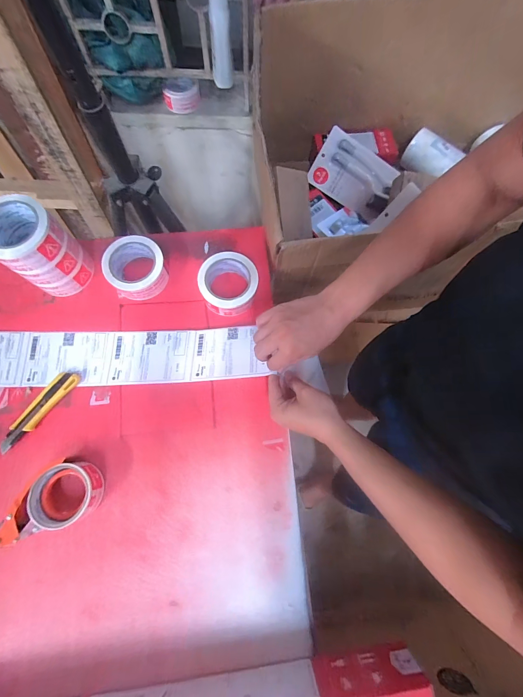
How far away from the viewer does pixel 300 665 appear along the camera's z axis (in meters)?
0.43

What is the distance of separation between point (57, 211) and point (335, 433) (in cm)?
113.5

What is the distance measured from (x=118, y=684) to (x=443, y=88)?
1.46 metres

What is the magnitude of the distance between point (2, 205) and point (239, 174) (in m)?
0.79

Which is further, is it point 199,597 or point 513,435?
point 199,597

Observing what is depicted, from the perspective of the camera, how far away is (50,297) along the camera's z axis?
1.875 ft

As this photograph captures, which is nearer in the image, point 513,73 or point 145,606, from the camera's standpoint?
point 145,606

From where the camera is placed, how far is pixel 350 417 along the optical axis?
1.14m

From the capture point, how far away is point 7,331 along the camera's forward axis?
555 millimetres

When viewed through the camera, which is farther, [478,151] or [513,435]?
[478,151]

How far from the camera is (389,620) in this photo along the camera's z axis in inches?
41.16

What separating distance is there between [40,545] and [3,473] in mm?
130

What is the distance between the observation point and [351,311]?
1.362 feet

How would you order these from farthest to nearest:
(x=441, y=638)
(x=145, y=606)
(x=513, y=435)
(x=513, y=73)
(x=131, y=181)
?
1. (x=441, y=638)
2. (x=513, y=73)
3. (x=131, y=181)
4. (x=145, y=606)
5. (x=513, y=435)

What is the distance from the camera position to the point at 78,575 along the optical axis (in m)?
0.47

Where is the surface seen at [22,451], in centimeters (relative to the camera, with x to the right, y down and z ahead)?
(-39.2, 16.9, 49.9)

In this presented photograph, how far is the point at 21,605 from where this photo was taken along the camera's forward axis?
1.487 feet

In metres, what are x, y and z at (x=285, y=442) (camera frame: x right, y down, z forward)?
(0.042, 0.164, 0.529)

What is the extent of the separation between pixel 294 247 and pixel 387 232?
0.490 feet

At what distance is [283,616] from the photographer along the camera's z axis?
1.534 ft

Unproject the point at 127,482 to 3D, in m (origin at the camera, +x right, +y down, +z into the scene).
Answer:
(-0.221, 0.221, 0.500)

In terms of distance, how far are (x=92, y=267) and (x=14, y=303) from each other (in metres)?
0.16

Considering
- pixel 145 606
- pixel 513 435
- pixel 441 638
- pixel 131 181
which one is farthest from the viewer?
pixel 441 638
